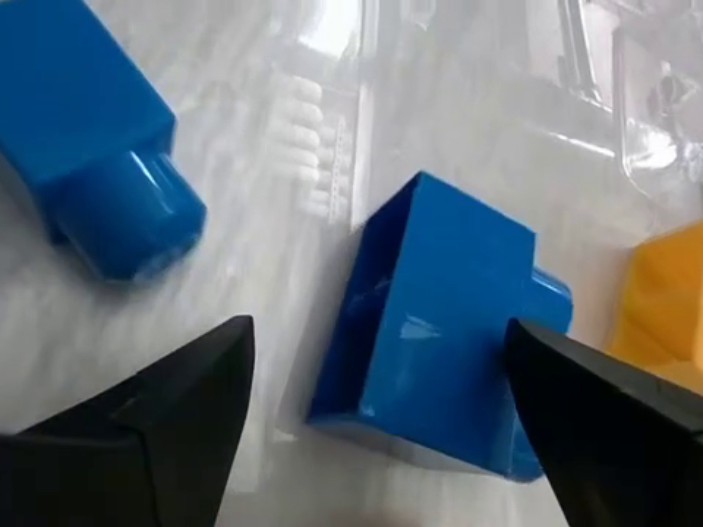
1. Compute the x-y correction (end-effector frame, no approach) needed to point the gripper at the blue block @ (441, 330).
Right: 1.3 cm, then up: 0.5 cm.
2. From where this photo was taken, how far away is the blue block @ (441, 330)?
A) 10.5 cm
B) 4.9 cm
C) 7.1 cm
A)
